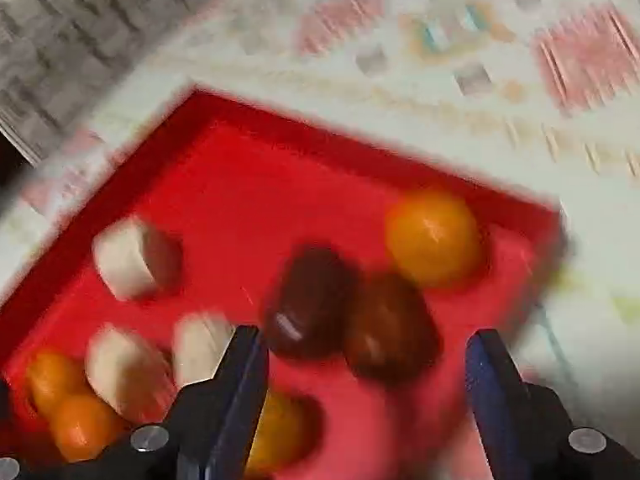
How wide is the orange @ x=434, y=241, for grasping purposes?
34 mm or so.
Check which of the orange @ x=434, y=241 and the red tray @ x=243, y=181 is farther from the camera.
Probably the red tray.
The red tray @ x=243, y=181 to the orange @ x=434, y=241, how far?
Looks like 134 mm.
